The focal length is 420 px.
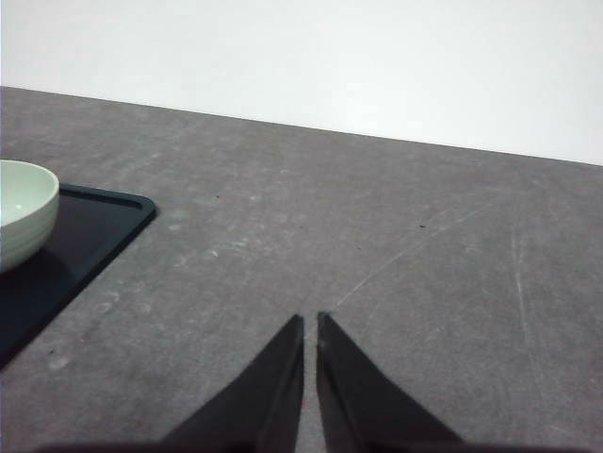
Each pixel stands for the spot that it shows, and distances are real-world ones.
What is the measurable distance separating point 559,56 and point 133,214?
626mm

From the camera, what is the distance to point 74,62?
72.1cm

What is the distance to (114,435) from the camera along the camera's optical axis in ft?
0.750

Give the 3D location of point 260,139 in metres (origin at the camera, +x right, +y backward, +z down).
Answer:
(-0.075, -0.652, -0.132)

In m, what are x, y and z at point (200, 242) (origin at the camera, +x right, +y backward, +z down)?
(-0.101, -0.393, 0.015)

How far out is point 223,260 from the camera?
0.372 metres

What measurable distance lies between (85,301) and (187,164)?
0.262 meters

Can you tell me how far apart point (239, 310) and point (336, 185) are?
0.255 meters

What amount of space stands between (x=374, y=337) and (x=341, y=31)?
0.506m

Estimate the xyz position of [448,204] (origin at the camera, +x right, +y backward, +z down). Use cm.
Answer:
(16.8, -51.8, -2.5)

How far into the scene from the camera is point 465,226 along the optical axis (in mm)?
473

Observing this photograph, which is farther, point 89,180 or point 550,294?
point 89,180

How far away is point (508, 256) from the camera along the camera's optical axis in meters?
0.427

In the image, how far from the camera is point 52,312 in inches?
11.58

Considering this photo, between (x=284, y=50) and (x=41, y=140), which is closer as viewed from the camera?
(x=41, y=140)

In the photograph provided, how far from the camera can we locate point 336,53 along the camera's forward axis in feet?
2.181

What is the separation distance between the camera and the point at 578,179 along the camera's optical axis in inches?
24.99

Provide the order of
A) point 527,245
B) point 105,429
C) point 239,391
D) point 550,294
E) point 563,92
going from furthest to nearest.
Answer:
point 563,92 > point 527,245 > point 550,294 > point 105,429 > point 239,391

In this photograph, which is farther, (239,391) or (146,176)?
(146,176)

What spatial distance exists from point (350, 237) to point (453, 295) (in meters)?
0.115

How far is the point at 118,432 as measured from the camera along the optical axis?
0.230 metres

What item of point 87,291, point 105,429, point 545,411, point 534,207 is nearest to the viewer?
point 105,429

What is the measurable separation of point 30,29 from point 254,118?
15.52 inches
